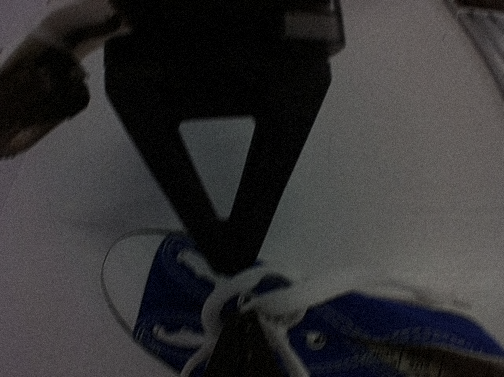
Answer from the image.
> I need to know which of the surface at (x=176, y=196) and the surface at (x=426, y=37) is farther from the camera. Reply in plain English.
The surface at (x=426, y=37) sits farther back.
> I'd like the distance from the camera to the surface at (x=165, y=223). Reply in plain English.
210 millimeters, roughly.
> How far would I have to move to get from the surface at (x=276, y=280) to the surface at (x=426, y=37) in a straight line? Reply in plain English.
Just about 286 millimeters.
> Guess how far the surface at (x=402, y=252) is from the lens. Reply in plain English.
Its depth is about 142 millimeters.
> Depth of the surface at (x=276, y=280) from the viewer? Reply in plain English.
Roughly 105 millimeters from the viewpoint.
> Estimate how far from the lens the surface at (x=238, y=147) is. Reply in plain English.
The depth is 221 millimeters.
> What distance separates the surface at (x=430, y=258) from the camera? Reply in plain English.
134 millimeters from the camera.
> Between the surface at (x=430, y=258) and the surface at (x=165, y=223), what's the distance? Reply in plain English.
approx 195 millimeters
